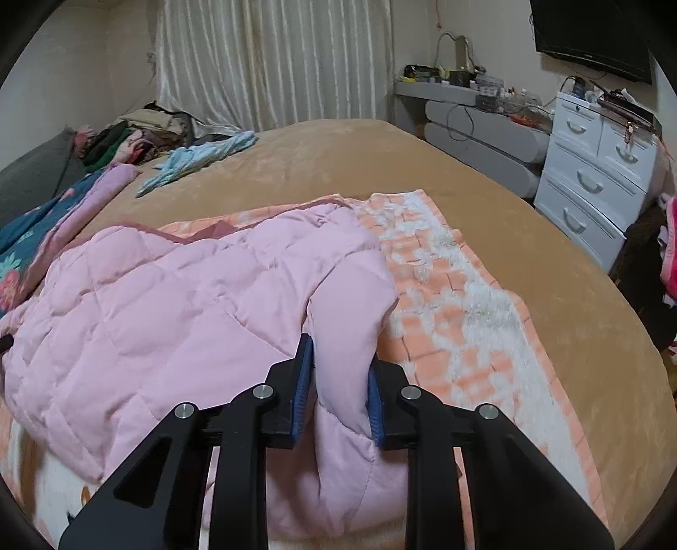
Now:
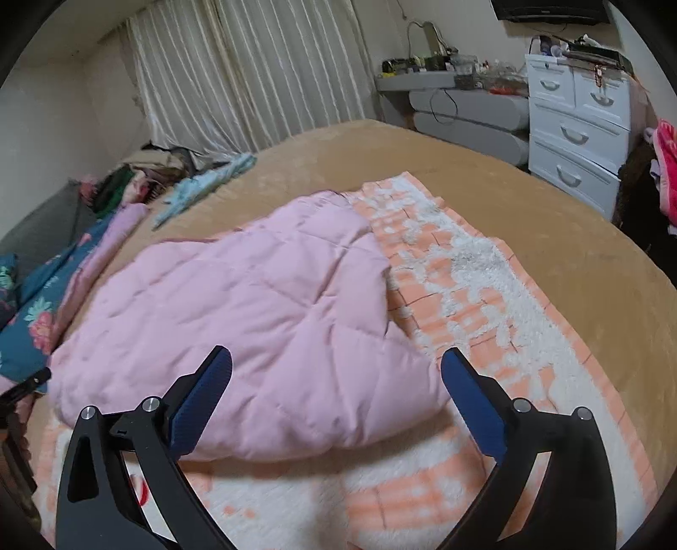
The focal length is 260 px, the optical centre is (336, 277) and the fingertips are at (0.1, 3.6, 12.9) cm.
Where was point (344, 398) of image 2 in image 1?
[326, 503]
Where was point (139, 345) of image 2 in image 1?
[76, 370]
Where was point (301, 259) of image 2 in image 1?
[286, 292]
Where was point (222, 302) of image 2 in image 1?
[177, 339]
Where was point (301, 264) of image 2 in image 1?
[284, 298]
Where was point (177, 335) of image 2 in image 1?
[118, 372]
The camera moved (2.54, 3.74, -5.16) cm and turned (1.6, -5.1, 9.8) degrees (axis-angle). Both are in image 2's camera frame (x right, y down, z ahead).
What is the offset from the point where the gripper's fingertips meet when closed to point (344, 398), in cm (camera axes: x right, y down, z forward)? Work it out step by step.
Match in image 1: (326, 503)
Lens distortion: too large to triangulate
Estimated depth ≈ 14.0 cm
Right of the camera ≈ 0.5 cm
Down from the camera ≈ 7.1 cm
From the fingertips = (right, down, depth) − fingertips = (0.5, 7.1, 14.0) − (0.1, 3.6, 12.9) = (0.4, 3.5, 1.1) cm
Is that point where the fingertips would close? no
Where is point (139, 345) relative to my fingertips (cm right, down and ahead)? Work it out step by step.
Match in image 1: (76, 370)
Lens distortion: too large to triangulate
Estimated depth ≈ 18.8 cm
Right of the camera ≈ -18.7 cm
Down from the camera ≈ 6.4 cm
From the fingertips = (right, down, depth) − fingertips = (-18.7, 6.4, 18.8) − (0.1, 3.6, 12.9) = (-18.8, 2.8, 5.9) cm
Is that point where the fingertips would close? no
